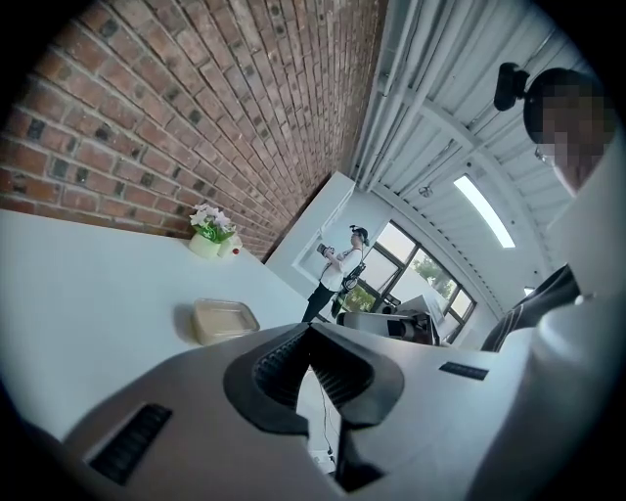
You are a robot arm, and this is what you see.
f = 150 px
**What's the distance from my viewpoint to the spot at pixel (341,231)?**
2.7 metres

**For this image, is the camera closer to the spot at pixel (232,204) or not, when compared with the spot at pixel (422,257)? Write 1 for yes and 0 for no.**
1

**Tell me how far into the scene the spot at pixel (435,254) sits, measured from the camera.**
2.6 metres

**What's the distance from my viewpoint to the spot at pixel (288,262)?**
1.5 metres

**I'd like the distance from the camera to the spot at pixel (273,294).**
0.7 metres

